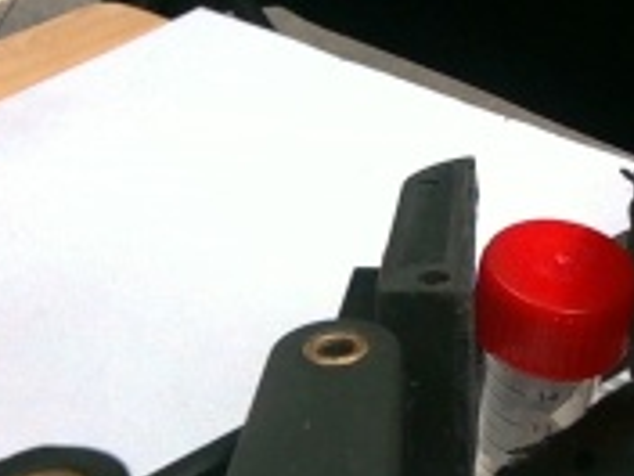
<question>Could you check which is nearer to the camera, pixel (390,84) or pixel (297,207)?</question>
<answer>Pixel (297,207) is closest.</answer>
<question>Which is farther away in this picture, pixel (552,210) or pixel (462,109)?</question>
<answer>My answer is pixel (462,109).</answer>
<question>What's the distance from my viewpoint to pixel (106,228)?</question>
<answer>Looks like 40.8cm.</answer>
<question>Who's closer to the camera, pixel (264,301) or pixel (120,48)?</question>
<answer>Pixel (264,301), it seems.</answer>
